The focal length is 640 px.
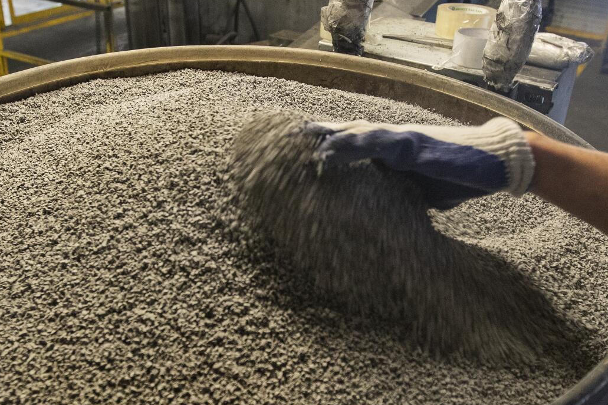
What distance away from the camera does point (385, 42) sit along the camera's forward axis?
2771 mm

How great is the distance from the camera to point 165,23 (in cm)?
332

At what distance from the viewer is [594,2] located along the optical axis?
6190mm

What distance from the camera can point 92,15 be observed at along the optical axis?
686 cm

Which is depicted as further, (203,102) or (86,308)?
(203,102)

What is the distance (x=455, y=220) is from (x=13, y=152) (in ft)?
2.63

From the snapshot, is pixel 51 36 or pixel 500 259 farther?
pixel 51 36

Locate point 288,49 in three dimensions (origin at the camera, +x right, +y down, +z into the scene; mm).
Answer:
(-36, -364, 1594)

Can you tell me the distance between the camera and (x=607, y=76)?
6018mm

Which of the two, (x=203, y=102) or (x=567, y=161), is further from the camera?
(x=203, y=102)

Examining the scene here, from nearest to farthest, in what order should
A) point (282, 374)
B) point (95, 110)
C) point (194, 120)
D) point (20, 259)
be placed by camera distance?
point (282, 374) → point (20, 259) → point (194, 120) → point (95, 110)

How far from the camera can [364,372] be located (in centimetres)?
75

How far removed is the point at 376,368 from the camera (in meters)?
0.76

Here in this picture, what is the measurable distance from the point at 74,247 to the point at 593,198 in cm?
68

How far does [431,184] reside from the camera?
954mm

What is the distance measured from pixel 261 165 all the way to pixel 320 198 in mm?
96

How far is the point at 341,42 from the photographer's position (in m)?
2.11

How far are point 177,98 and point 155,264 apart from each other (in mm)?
486

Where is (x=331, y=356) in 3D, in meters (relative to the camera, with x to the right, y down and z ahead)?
(0.03, 0.19, 0.76)

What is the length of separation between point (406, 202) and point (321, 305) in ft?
0.71

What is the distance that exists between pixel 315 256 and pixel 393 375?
0.19 m

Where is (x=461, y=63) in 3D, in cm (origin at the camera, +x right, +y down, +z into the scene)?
(59, -51, 243)

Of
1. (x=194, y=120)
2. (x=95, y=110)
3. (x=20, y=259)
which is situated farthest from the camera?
(x=95, y=110)
